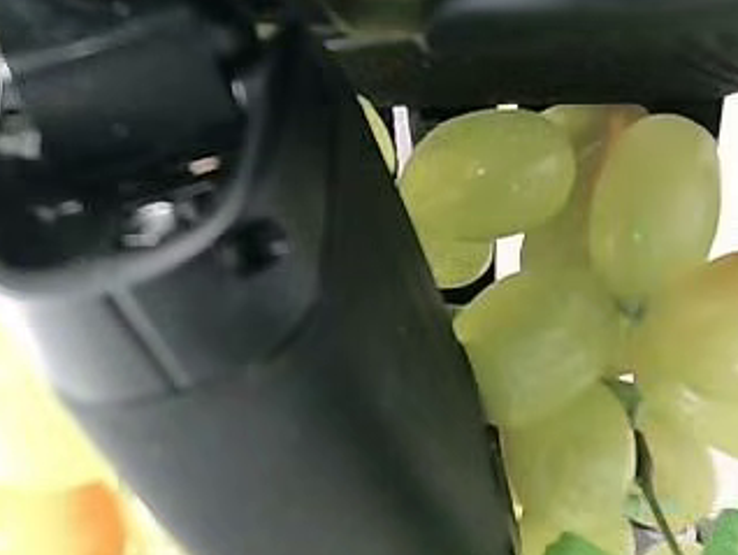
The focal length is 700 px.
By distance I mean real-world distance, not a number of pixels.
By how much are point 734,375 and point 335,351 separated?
0.192 feet

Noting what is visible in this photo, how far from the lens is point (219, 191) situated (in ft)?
0.181

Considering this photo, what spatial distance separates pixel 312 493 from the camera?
66 mm

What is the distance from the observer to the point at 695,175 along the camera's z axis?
0.094m

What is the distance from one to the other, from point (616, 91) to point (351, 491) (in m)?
0.058

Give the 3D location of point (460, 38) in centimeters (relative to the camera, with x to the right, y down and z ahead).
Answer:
(0.8, -2.1, 6.2)

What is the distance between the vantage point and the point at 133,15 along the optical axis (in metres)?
0.056

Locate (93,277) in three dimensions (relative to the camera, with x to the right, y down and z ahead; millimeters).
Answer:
(-20, 0, 56)

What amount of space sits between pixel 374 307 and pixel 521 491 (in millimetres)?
46

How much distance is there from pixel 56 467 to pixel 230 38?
60 millimetres

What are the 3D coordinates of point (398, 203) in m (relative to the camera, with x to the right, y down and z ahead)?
(0.003, -0.007, 0.067)

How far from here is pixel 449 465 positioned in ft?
0.249

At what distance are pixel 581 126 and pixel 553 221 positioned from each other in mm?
14

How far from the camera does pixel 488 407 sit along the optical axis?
0.304 feet

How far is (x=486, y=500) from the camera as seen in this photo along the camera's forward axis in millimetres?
84

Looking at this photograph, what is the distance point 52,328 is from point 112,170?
0.014 metres

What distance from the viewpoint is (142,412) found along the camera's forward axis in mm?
60

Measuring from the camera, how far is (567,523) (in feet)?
0.307
